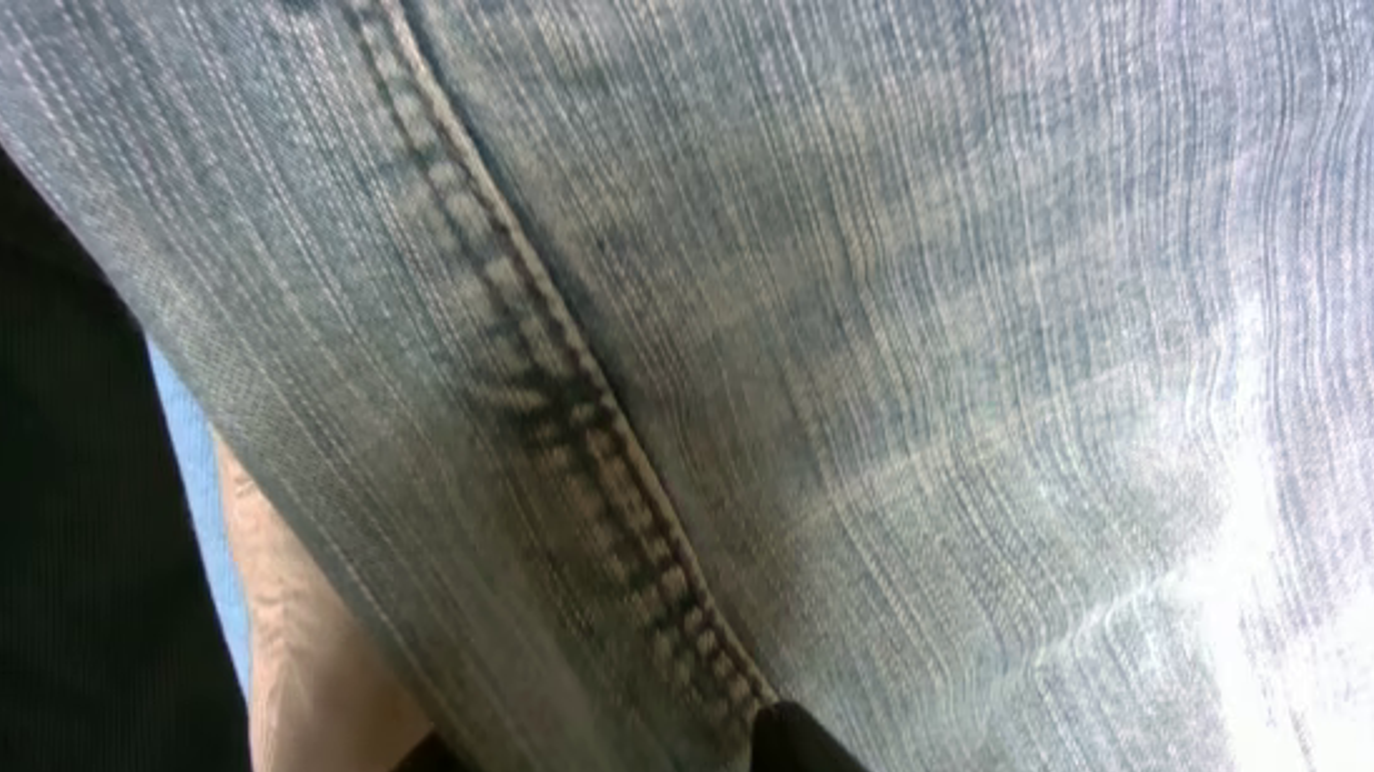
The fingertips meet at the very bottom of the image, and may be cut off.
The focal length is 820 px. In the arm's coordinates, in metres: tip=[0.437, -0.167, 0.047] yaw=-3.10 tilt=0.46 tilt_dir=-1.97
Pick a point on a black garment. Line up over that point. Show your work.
Black garment: pixel (58, 690)
Where the gripper would land: (623, 742)
Error right in the image ≈ -0.079 m
Error up in the image ≈ -0.003 m
Image right, in the arm's axes = (cos(yaw), sin(yaw)) = (cos(-3.10), sin(-3.10)) = (-0.999, -0.042)
Image up, in the arm's axes = (-sin(yaw), cos(yaw)) = (0.042, -0.999)
Move = error right × image right + error up × image up = -0.079 × (-0.999, -0.042) + (-0.003) × (0.042, -0.999) = (0.079, 0.006) m
New position = tip + move = (0.437, -0.167) + (0.079, 0.006) = (0.516, -0.161) m
Length of the move = √(0.079² + 0.006²) = 0.079 m
Lined up before moving (within 0.02 m)? 0.079 ≥ 0.02, so no
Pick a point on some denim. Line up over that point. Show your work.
Denim: pixel (811, 352)
Where the gripper would land: (623, 742)
Error right in the image ≈ 0.020 m
Error up in the image ≈ 0.046 m
Image right, in the arm's axes = (cos(yaw), sin(yaw)) = (cos(-3.10), sin(-3.10)) = (-0.999, -0.042)
Image up, in the arm's axes = (-sin(yaw), cos(yaw)) = (0.042, -0.999)
Move = error right × image right + error up × image up = 0.020 × (-0.999, -0.042) + 0.046 × (0.042, -0.999) = (-0.018, -0.047) m
New position = tip + move = (0.437, -0.167) + (-0.018, -0.047) = (0.419, -0.214) m
Length of the move = √((-0.018)² + (-0.047)²) = 0.050 m
Lined up before moving (within 0.02 m)? 0.050 ≥ 0.02, so no
